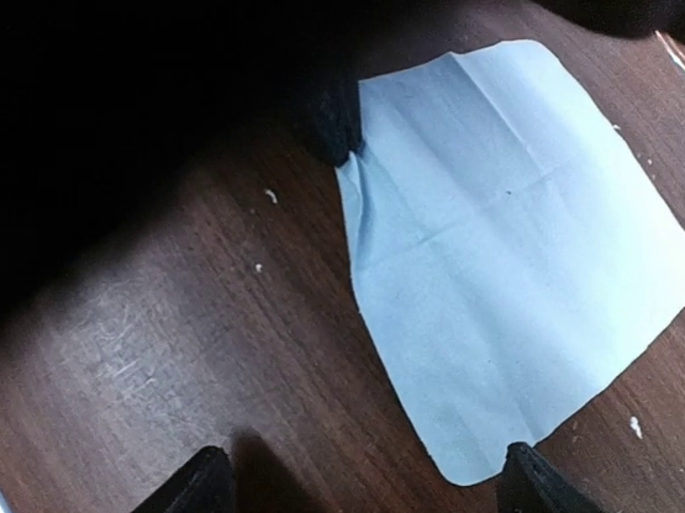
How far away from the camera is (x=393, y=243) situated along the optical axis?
12.6 cm

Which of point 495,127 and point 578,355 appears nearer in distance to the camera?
point 578,355

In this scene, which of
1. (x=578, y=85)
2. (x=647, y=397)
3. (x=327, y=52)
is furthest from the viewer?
(x=578, y=85)

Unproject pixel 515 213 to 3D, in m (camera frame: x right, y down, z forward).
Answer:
(0.058, -0.014, 0.133)

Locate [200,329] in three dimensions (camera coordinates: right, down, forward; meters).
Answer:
(-0.041, 0.021, 0.114)

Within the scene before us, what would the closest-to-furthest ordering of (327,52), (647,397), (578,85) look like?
(327,52) < (647,397) < (578,85)

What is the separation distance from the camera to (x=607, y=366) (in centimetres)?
11.8

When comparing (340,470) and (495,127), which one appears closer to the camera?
(340,470)

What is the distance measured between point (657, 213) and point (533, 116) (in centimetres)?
6.7

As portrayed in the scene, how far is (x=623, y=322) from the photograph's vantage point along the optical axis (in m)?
0.123

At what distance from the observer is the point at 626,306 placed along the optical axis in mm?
125

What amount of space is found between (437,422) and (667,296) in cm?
10.4

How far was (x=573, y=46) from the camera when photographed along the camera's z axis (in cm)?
16.6

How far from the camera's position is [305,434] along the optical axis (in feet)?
0.353

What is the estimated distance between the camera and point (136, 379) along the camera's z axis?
4.26 inches

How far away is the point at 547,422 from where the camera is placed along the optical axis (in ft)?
0.365

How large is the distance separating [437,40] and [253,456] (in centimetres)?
16.8

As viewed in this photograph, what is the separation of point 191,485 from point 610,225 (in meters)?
0.156

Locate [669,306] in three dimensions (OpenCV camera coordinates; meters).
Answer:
(0.126, 0.020, 0.126)

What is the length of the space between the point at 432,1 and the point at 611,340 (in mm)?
162

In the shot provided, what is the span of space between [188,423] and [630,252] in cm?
16.1

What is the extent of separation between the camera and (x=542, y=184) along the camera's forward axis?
0.137 metres
